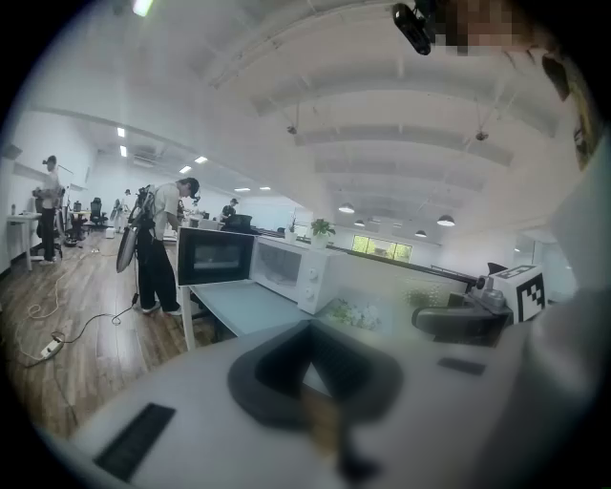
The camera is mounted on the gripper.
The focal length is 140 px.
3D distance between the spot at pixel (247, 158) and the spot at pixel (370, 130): 110.8 inches.
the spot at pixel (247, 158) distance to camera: 108.0 inches.
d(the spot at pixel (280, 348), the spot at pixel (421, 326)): 5.8 inches.
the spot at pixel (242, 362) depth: 2.0 inches.
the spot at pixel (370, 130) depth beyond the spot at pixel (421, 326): 96.6 inches.
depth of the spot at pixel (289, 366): 2.8 inches.
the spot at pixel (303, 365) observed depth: 3.4 inches.
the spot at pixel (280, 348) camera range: 2.8 inches.
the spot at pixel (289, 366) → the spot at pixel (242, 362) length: 1.4 inches.
